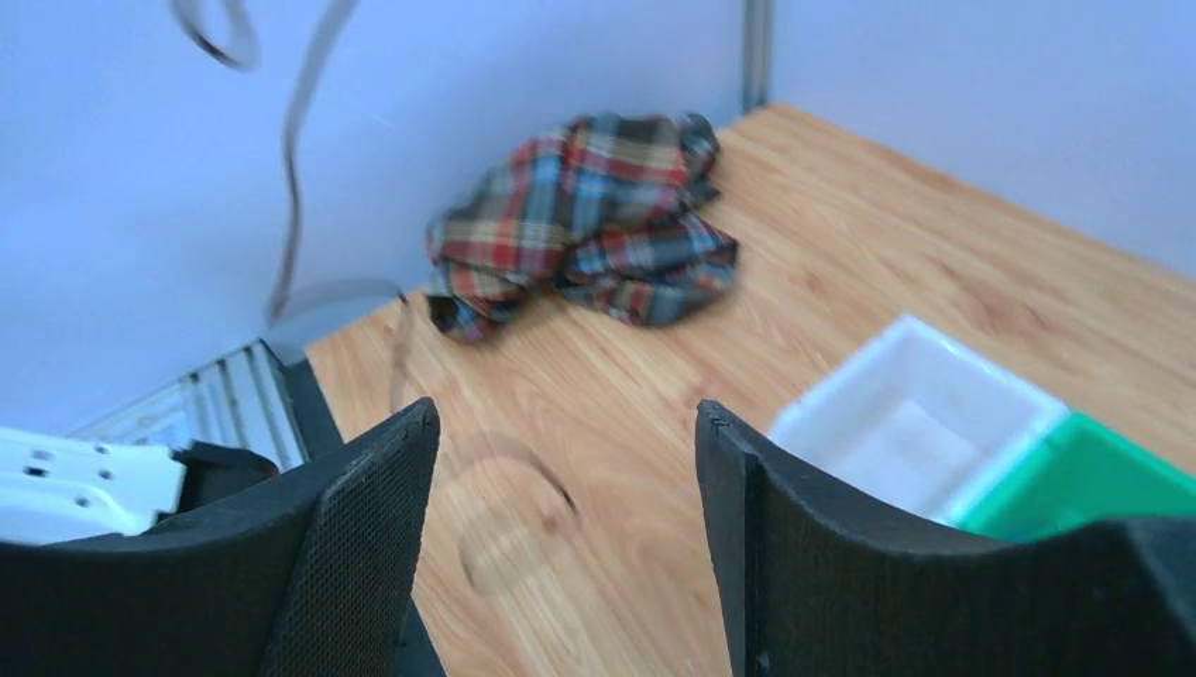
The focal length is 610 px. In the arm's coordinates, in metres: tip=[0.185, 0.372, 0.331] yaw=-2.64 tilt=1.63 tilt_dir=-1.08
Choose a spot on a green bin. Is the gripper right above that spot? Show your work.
Green bin: at (1085, 478)
Spot straight below the gripper: below the picture
Error right in the picture ≈ 0.294 m
Error up in the picture ≈ 0.118 m
Picture right, in the arm's axes = (cos(yaw), sin(yaw)) = (cos(-2.64), sin(-2.64)) = (-0.877, -0.481)
Picture up, in the arm's axes = (-sin(yaw), cos(yaw)) = (0.481, -0.877)
Move = error right × picture right + error up × picture up = 0.294 × (-0.877, -0.481) + 0.118 × (0.481, -0.877) = (-0.201, -0.245) m
Target = tip + move = (0.185, 0.372) + (-0.201, -0.245) = (-0.016, 0.127) m
Distance to move = √((-0.201)² + (-0.245)²) = 0.317 m
Lined up (within 0.02 m)? 0.317 ≥ 0.02, so no
